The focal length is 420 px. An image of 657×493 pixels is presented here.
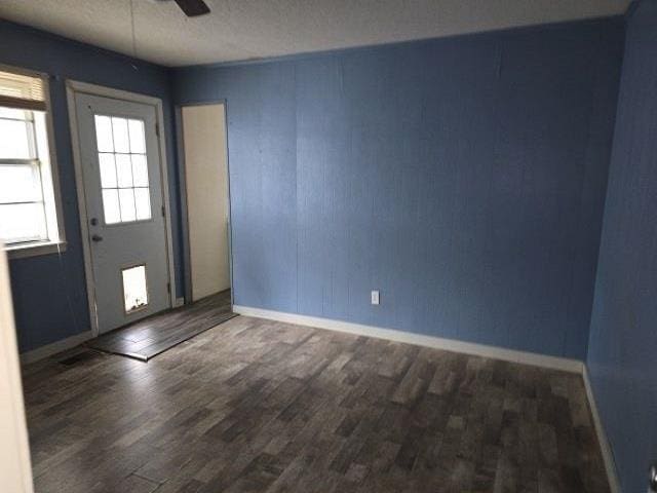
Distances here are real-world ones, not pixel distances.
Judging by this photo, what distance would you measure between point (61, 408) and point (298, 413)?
152cm

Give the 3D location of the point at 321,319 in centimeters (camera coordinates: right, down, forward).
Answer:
(-6, 71, 408)

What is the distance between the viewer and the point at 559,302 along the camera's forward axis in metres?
3.17

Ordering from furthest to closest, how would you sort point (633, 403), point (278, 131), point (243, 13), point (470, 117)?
point (278, 131), point (470, 117), point (243, 13), point (633, 403)

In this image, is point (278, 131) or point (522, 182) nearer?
point (522, 182)

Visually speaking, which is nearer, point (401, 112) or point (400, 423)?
point (400, 423)

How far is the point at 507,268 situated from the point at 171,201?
11.0 ft

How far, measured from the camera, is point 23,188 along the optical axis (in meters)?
3.24

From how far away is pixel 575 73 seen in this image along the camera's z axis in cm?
291

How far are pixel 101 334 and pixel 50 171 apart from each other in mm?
1503

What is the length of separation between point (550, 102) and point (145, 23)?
9.54 ft

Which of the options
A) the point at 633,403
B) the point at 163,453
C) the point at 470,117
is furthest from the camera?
the point at 470,117

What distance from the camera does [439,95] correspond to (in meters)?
3.30

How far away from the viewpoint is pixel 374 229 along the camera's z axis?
3701 mm

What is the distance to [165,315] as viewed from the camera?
4414 millimetres

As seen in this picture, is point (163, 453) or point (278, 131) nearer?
point (163, 453)

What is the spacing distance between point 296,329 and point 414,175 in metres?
1.82

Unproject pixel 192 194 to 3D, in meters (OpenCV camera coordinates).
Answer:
(-1.53, -0.58, 4.75)

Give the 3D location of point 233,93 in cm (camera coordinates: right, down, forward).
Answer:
(-92, -148, 411)

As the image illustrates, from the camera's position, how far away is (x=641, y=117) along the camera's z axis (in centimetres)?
211

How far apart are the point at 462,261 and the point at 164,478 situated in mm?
2534

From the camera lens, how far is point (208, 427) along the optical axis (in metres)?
2.51

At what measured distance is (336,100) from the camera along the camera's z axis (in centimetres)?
367
